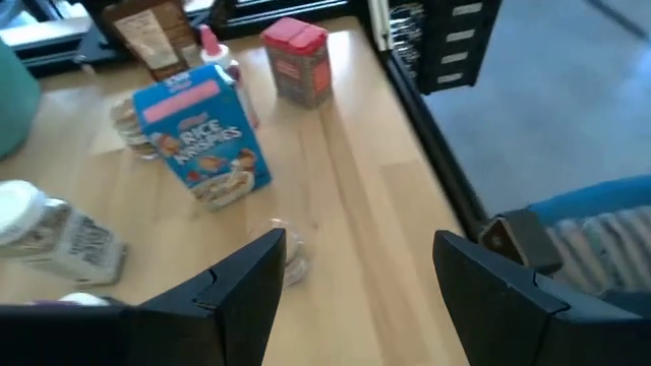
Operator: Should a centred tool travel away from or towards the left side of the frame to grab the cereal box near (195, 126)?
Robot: Towards.
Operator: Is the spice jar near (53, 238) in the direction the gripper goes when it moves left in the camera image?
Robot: Yes.
